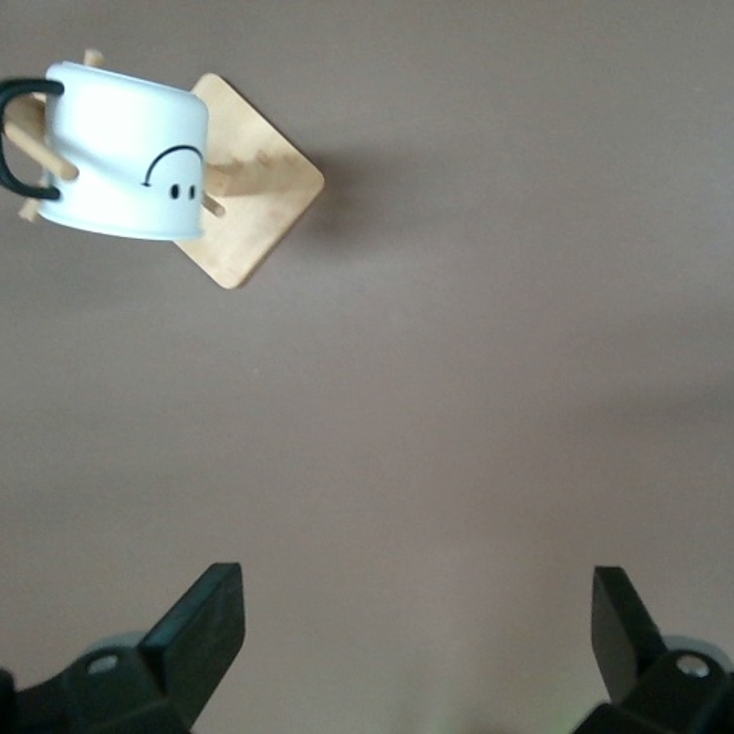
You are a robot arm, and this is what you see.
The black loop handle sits 32cm from the gripper's fingertips.
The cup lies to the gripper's left.
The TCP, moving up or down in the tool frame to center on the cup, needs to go 18cm up.
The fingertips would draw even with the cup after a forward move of 17cm.
